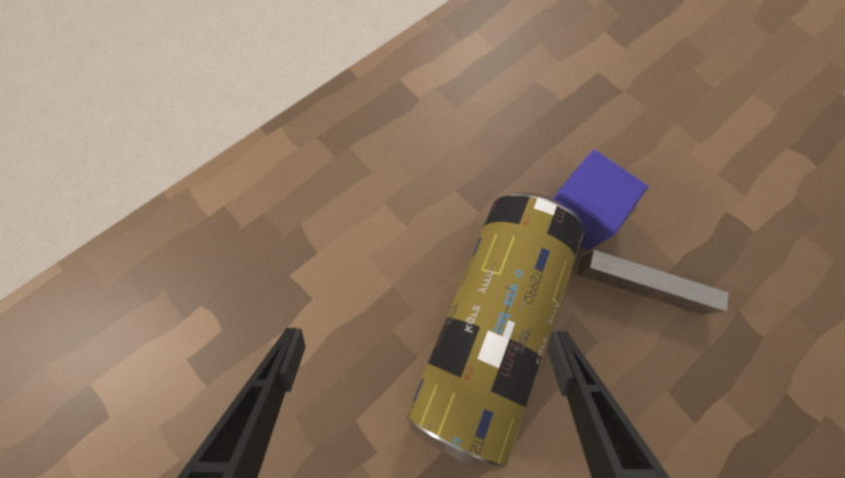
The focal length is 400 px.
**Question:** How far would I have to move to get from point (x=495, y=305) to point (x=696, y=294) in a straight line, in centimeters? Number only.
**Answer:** 13

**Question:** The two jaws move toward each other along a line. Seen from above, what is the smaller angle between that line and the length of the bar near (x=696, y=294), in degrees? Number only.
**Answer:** 17

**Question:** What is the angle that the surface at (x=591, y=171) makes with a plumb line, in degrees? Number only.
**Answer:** 90

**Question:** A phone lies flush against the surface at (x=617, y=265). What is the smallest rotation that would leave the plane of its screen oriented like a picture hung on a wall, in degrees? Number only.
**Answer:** 90

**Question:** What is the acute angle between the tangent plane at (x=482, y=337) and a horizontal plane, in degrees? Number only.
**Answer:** 19

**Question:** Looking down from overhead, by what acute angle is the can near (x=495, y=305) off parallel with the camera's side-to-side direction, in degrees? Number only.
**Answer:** 67

